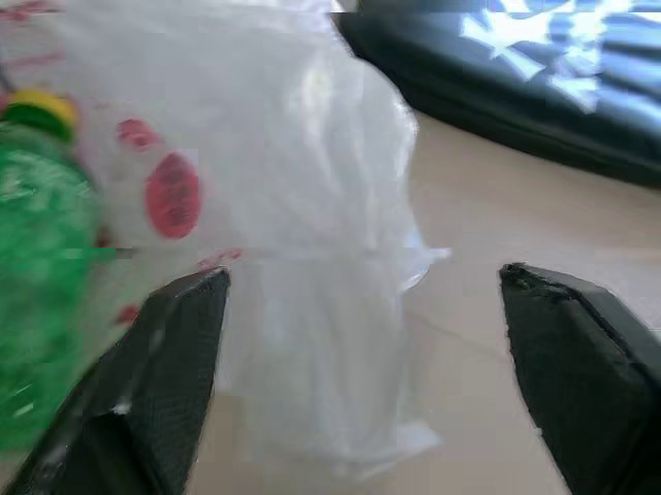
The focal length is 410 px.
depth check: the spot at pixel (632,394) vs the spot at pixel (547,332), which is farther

The spot at pixel (547,332)

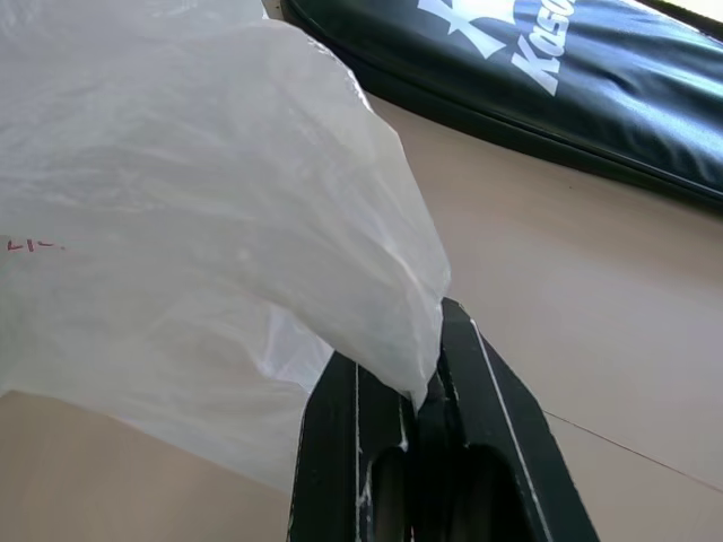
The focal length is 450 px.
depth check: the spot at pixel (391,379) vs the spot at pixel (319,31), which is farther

The spot at pixel (319,31)

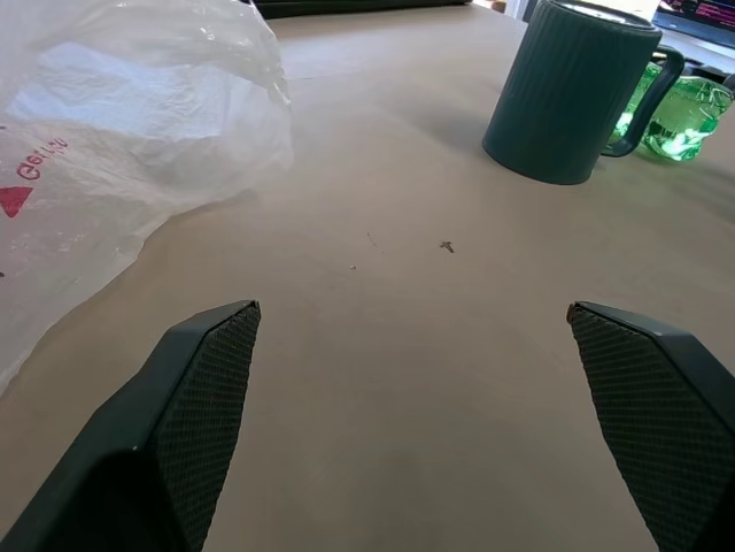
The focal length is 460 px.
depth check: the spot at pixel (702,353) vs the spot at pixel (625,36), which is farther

The spot at pixel (625,36)

